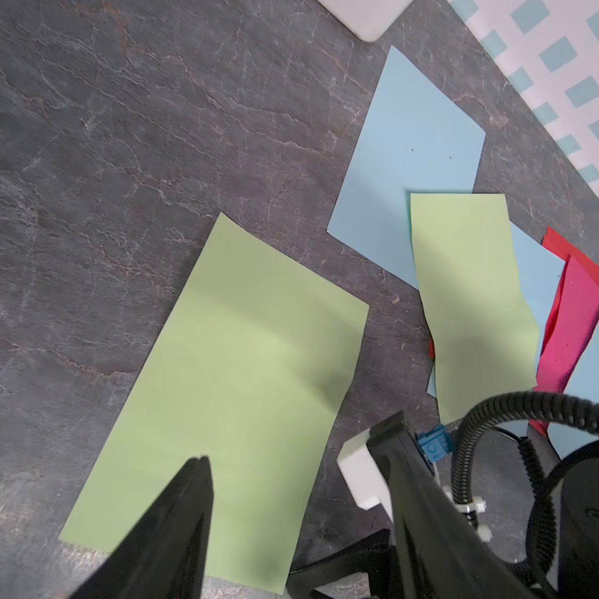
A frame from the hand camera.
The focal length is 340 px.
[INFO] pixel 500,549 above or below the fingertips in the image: Below.
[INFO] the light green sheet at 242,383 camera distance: 23.5 centimeters.
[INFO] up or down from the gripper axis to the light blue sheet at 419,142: Up.
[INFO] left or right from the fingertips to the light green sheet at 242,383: Left.
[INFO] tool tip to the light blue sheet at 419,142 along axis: 30.6 centimeters.
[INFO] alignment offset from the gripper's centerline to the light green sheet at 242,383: Left by 3.7 centimeters, down by 7.2 centimeters.
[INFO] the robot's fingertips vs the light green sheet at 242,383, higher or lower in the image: Lower.
